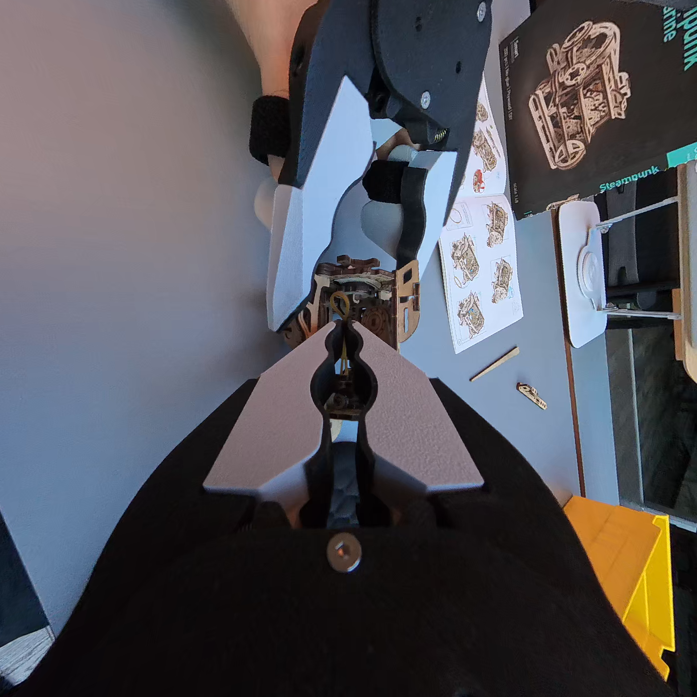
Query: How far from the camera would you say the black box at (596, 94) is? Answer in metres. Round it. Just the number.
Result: 0.28
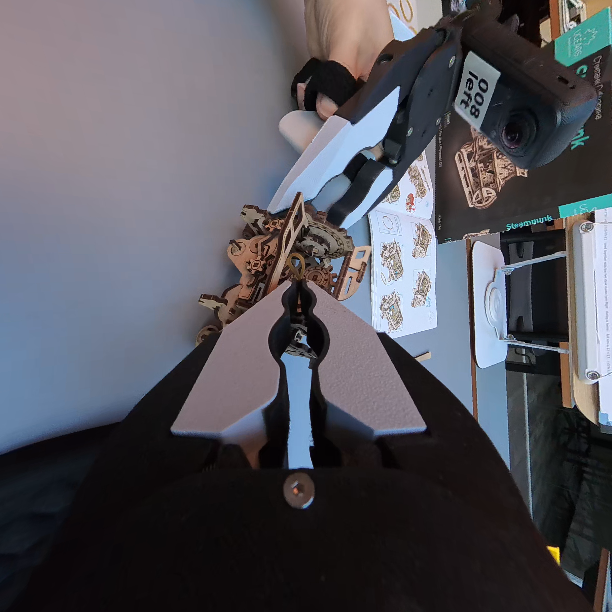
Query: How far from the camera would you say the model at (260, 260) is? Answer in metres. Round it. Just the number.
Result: 0.15
